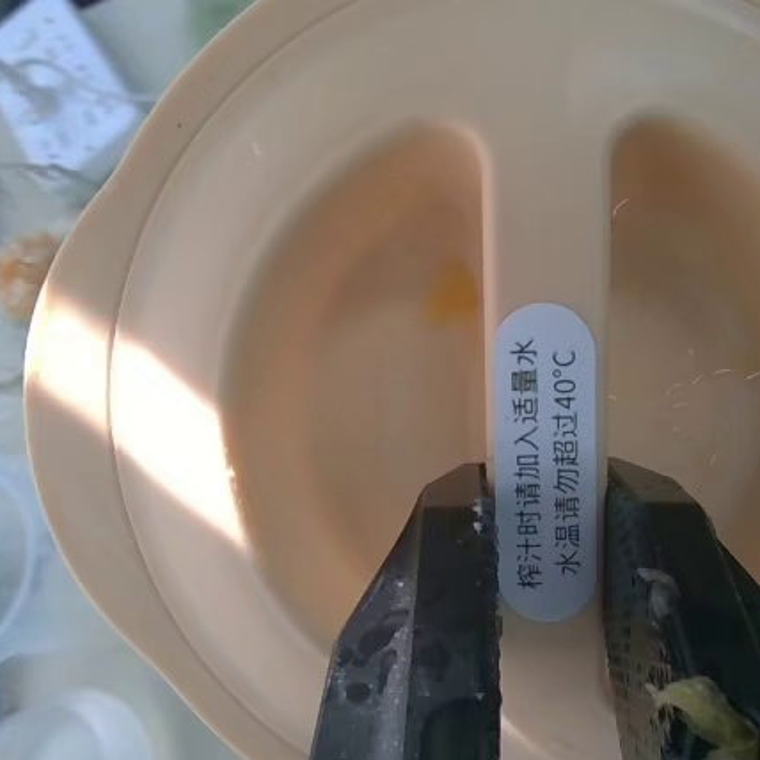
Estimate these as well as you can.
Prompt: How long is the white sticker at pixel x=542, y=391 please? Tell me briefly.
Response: The maximum extent of the white sticker at pixel x=542, y=391 is roughly 4.0 centimeters.

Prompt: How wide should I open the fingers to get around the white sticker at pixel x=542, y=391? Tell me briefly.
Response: To grasp the white sticker at pixel x=542, y=391, the gripper must open about 1.2 centimeters.

